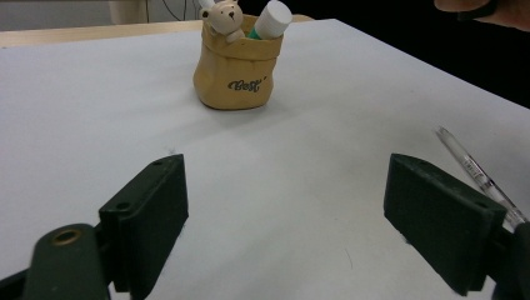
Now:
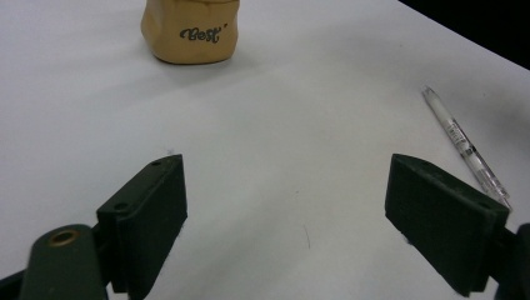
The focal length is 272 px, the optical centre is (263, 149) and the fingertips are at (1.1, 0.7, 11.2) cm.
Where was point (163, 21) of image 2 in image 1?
[215, 75]
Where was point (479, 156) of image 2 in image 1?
[498, 189]
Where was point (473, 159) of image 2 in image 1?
[493, 191]
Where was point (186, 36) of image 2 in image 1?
[233, 87]
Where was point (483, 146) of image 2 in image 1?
[501, 181]
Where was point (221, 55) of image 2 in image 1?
[259, 102]
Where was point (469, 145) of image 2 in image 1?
[487, 179]
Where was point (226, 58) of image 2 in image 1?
[263, 104]
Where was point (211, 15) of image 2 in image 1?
[255, 70]
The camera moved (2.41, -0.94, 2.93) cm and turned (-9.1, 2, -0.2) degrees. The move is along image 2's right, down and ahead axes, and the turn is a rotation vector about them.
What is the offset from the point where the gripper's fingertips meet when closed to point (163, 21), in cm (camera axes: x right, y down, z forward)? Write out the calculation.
Match in image 1: (215, 75)
Lens distortion: small
Without the rotation = (215, 75) rotated by (9.1, -2, 0.2) degrees = (202, 25)
Shift in x = 202 - 163 = 39 px
Pixels from centre = 202 - 263 = -61 px
Depth = (focal length * move right - pixels from centre * move ahead) / shift = (272 * 2.41 - (-61) * 2.93) / 39 = (655.52 - (-178.73)) / 39 = 834.25 / 39 = 21.4 cm
Right of the camera ~ -8.0 cm
Down from the camera ~ -10.2 cm
Offset = (right, down, depth) - fingertips = (-8.0, -10.2, 21.4) - (1.1, 0.7, 11.2) = (-9.1, -10.9, 10.2) cm
Between the fingers? no
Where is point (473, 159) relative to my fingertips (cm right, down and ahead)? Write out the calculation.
Match in image 1: (493, 191)
Lens distortion: small
Without the rotation = (493, 191) rotated by (9.1, -2, 0.2) degrees = (475, 148)
Shift in y = 148 - 159 = -11 px
Pixels from centre = 148 - 149 = -1 px
Depth = (focal length * move down - pixels from centre * move ahead) / shift = (272 * (-0.94) - (-1) * 2.93) / (-11) = (-255.68 - (-2.93)) / (-11) = -252.75 / (-11) = 23.0 cm
Right of the camera ~ 18.0 cm
Down from the camera ~ 0.8 cm
Offset = (right, down, depth) - fingertips = (18.0, 0.8, 23.0) - (1.1, 0.7, 11.2) = (16.9, 0.1, 11.8) cm
Between the fingers? no
